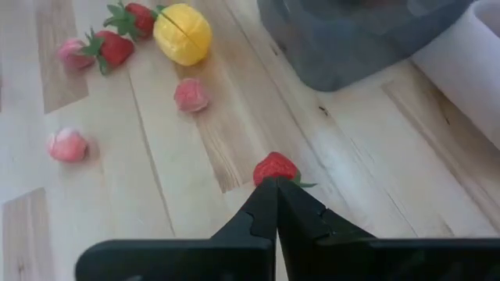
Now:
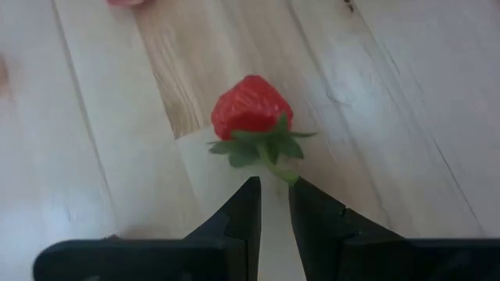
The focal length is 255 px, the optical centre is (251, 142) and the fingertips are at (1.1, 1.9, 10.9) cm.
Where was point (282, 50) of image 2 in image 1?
[288, 136]
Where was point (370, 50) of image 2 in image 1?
[340, 136]
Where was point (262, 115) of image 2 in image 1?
[285, 174]
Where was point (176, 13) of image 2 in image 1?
[221, 116]
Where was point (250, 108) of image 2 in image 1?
[278, 169]
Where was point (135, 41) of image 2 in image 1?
[194, 132]
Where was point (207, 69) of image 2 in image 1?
[242, 148]
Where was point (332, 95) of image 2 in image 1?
[321, 163]
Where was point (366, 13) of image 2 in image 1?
[334, 116]
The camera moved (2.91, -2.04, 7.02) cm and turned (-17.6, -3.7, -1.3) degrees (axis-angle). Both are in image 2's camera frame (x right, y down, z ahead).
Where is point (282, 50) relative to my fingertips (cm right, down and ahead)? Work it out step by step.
In image 1: (288, 136)
Lens distortion: small
Without the rotation = (288, 136) rotated by (17.6, 3.7, 1.3) degrees = (309, 55)
Parallax in x = 309 - 282 = 27 px
Pixels from centre = 309 - 251 = 58 px
Depth = (focal length * move right - pixels from centre * move ahead) / parallax = (255 * 2.91 - 58 * 7.02) / 27 = (742.05 - 407.16) / 27 = 334.89 / 27 = 12.4 cm
Right of the camera = (x - centre x) * depth / focal length = (282 - 251) * 12.4 / 255 = 1.5 cm
Down from the camera = (y - centre y) * depth / focal length = (50 - 142) * 12.4 / 255 = -4.5 cm
Offset = (right, down, depth) - fingertips = (1.5, -4.5, 12.4) - (1.1, 1.9, 10.9) = (0.4, -6.4, 1.5) cm
Between the fingers? no
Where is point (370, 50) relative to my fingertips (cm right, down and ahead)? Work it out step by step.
In image 1: (340, 136)
Lens distortion: small
Without the rotation = (340, 136) rotated by (17.6, 3.7, 1.3) degrees = (366, 56)
Parallax in y = 56 - 50 = 6 px, too small to triangulate
Depth by eye ≈ 11.6 cm
Right of the camera = (x - centre x) * depth / focal length = (370 - 251) * 11.6 / 255 = 5.4 cm
Down from the camera = (y - centre y) * depth / focal length = (50 - 142) * 11.6 / 255 = -4.2 cm
Offset = (right, down, depth) - fingertips = (5.4, -4.2, 11.6) - (1.1, 1.9, 10.9) = (4.3, -6.1, 0.7) cm
Between the fingers? no
